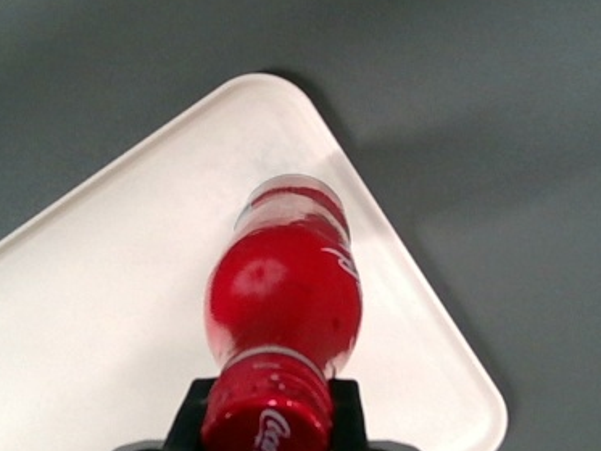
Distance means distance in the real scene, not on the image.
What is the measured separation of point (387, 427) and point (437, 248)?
11.5 centimetres

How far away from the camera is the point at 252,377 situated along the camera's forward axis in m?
0.127

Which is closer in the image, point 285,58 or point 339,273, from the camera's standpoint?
point 339,273

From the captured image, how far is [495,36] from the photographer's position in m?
0.321

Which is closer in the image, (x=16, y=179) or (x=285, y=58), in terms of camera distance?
(x=285, y=58)

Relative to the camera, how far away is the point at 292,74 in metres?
0.335

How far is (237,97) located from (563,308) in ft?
0.717

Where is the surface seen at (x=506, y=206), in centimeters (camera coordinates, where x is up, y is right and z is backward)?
(1.0, 11.4, -34.2)

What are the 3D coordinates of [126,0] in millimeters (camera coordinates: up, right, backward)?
(122, -94, -332)

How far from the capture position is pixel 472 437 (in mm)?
374

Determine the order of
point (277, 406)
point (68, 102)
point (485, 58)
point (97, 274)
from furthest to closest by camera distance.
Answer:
point (97, 274)
point (68, 102)
point (485, 58)
point (277, 406)

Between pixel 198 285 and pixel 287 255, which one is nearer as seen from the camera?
pixel 287 255

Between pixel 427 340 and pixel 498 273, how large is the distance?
0.056 metres

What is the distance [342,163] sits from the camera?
34.1 centimetres

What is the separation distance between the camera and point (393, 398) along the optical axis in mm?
373

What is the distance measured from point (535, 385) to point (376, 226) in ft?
0.443

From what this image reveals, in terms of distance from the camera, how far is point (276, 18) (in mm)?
328

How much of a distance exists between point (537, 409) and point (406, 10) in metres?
0.243

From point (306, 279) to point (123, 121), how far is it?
8.41 inches

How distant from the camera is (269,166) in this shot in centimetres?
34.7

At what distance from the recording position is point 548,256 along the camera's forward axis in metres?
0.347

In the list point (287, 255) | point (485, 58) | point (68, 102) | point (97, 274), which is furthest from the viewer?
point (97, 274)

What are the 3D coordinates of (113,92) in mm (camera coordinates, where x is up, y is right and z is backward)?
(75, -104, -345)
